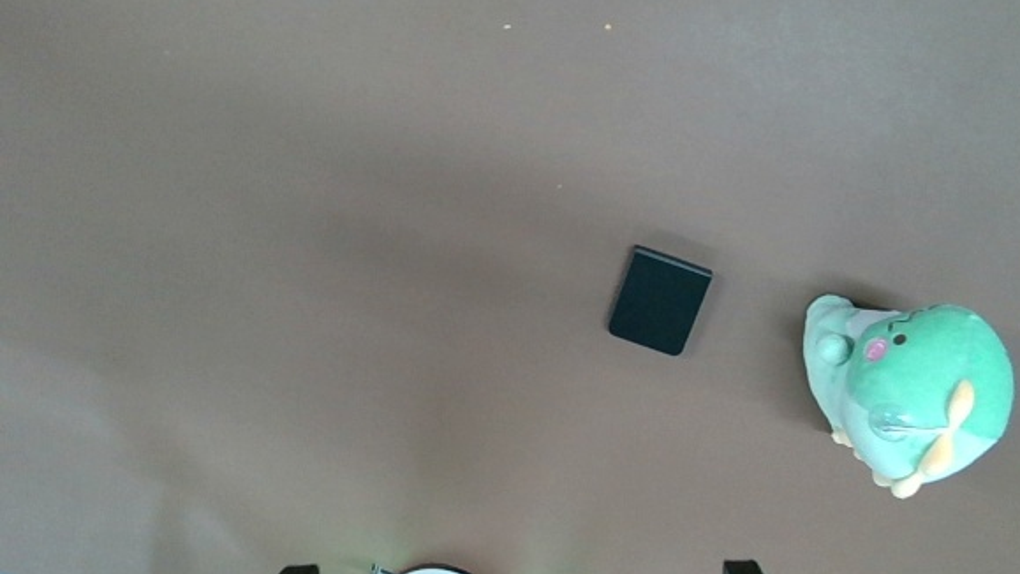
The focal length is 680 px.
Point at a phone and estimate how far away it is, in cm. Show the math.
Location: (663, 301)
Edges: (642, 346), (673, 258)
Apparent size = √((673 − 642)² + (346 − 258)²) = 93 px
True size ≈ 8.5 cm
Depth = focal length × true size ÷ apparent size = 680 × 8.5 ÷ 93 = 62.2 cm
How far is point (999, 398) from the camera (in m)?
0.424
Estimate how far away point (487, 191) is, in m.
0.608
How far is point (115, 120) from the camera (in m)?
0.639
